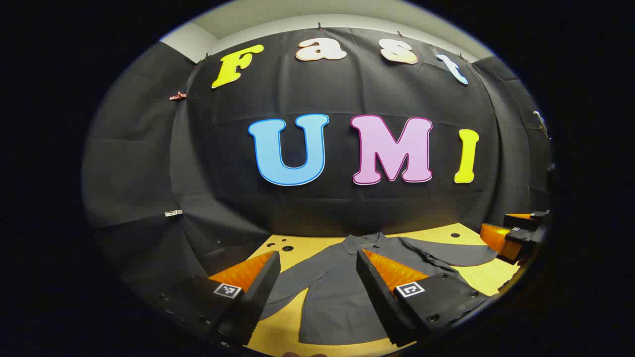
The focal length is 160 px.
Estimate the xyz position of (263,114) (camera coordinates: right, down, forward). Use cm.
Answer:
(-22.6, -32.9, 58.4)

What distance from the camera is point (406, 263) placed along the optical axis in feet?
1.418

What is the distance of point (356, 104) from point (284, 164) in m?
0.402

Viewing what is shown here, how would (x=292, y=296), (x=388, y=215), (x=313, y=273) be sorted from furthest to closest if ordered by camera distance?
(x=388, y=215) > (x=313, y=273) > (x=292, y=296)

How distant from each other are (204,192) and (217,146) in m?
0.271

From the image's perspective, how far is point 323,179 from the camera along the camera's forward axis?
640 millimetres

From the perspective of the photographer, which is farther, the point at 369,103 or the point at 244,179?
the point at 244,179

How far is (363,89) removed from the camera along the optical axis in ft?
1.659

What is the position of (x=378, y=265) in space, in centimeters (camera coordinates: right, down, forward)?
(5.3, 8.0, 11.2)

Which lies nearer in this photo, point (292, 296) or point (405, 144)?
point (292, 296)

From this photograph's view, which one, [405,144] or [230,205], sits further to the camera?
[230,205]

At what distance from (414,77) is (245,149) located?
0.844 metres

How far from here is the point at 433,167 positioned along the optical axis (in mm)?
541

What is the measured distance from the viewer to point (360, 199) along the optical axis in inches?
25.53

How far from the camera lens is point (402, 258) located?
18.60 inches

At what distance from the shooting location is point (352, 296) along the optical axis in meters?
0.330

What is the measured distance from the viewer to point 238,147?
63.1cm

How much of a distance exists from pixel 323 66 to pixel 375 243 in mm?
896

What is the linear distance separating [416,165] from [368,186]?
0.230 m

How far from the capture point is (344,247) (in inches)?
24.53

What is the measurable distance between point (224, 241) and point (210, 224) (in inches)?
5.22

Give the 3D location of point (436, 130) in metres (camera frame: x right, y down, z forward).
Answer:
(0.497, -0.247, 0.486)

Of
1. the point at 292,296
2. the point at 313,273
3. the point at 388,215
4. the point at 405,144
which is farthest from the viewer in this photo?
the point at 388,215
